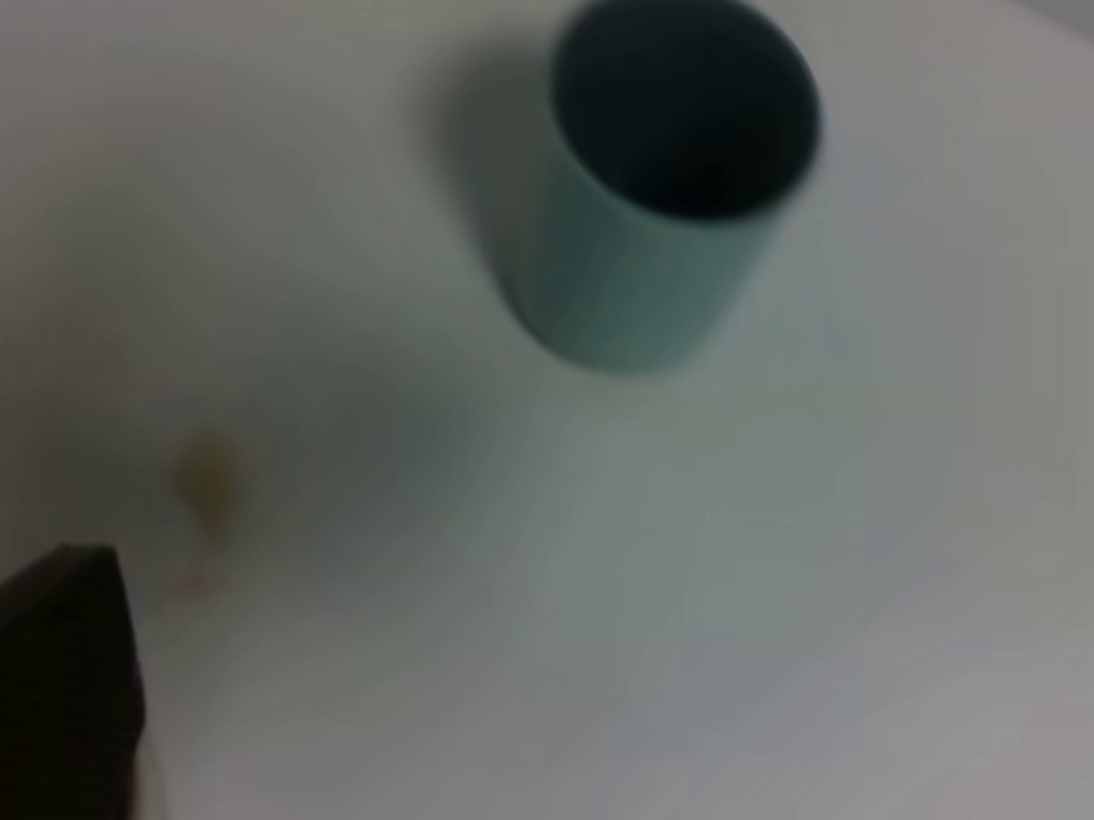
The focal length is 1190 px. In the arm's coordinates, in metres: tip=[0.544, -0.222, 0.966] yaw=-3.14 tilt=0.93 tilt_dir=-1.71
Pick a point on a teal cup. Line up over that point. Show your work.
Teal cup: at (660, 187)
Spot straight below the gripper: below the image
Gap right in the image ≈ 0.041 m
Gap up in the image ≈ 0.180 m
Image right, in the arm's axes = (cos(yaw), sin(yaw)) = (cos(-3.14), sin(-3.14)) = (-1.000, -0.002)
Image up, in the arm's axes = (-sin(yaw), cos(yaw)) = (0.002, -1.000)
Move = gap right · image right + gap up · image up = 0.041 · (-1.000, -0.002) + 0.180 · (0.002, -1.000) = (-0.041, -0.180) m
Target = tip + move = (0.544, -0.222) + (-0.041, -0.180) = (0.503, -0.402) m
Length of the move = √((-0.041)² + (-0.180)²) = 0.185 m
Already lined up (within 0.02 m)? 0.185 ≥ 0.02, so no
